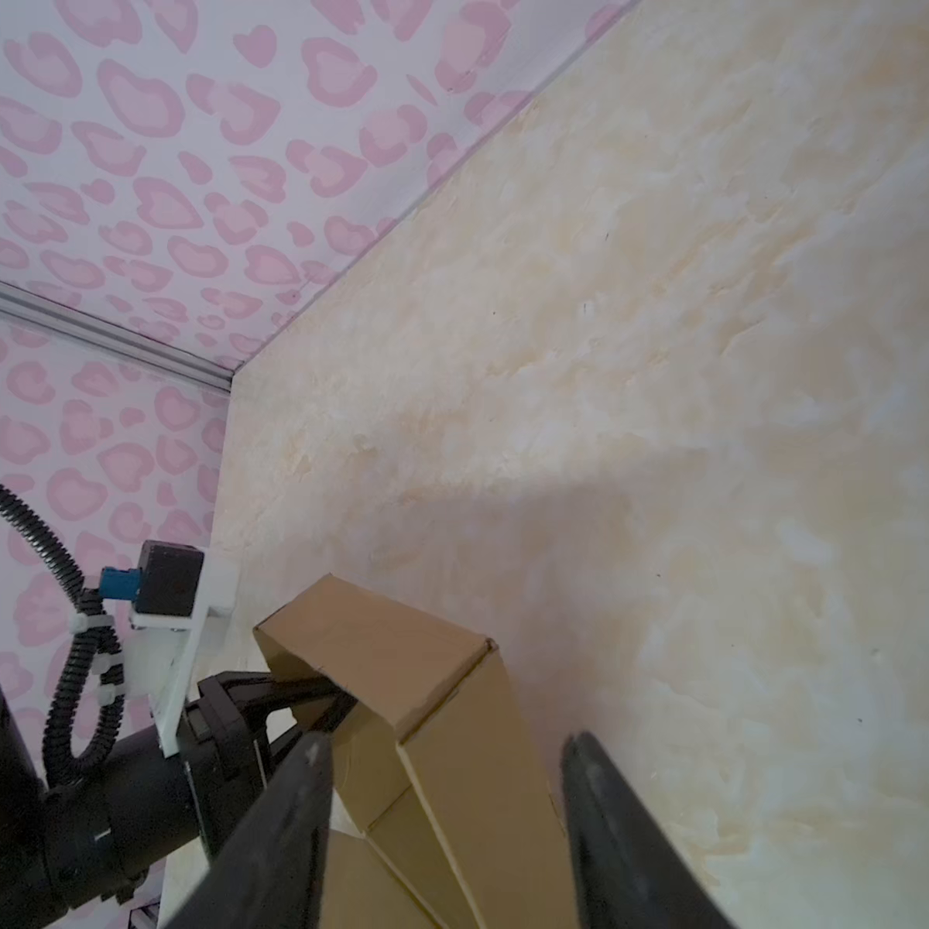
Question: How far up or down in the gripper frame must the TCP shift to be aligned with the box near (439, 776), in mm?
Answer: Down by 85 mm.

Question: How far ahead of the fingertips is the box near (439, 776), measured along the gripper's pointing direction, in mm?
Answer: 55 mm.

